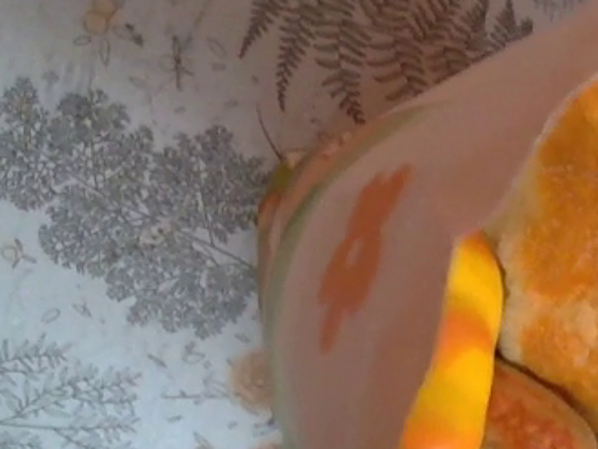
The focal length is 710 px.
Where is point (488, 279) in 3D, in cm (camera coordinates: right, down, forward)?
(5.2, 1.5, 19.1)

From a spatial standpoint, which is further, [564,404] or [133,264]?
[133,264]

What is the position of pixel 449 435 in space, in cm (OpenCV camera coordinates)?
(3.6, 5.0, 16.3)

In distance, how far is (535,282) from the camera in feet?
0.64

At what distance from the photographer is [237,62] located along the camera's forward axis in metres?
0.32

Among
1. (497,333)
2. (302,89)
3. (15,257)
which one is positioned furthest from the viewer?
(302,89)

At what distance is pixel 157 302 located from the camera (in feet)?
1.02

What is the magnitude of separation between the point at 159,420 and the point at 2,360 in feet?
0.22

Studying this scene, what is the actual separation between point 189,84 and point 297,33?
5.2cm

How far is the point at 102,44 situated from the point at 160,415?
0.511 feet

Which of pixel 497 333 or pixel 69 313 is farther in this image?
pixel 69 313

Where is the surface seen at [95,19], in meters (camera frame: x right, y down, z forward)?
(-0.081, -0.082, 0.311)

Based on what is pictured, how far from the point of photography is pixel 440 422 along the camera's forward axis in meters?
0.16

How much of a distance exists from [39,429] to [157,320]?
65 millimetres

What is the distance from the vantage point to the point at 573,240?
0.622ft

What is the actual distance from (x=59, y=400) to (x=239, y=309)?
8.2 centimetres

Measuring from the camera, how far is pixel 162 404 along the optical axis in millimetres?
310

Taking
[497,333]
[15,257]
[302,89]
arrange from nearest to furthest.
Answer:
[497,333] < [15,257] < [302,89]

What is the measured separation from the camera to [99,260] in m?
0.31

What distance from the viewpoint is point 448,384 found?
16.8cm

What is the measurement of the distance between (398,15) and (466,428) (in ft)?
0.73

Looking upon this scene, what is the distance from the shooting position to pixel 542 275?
19.5 centimetres

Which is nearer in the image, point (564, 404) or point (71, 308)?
point (564, 404)
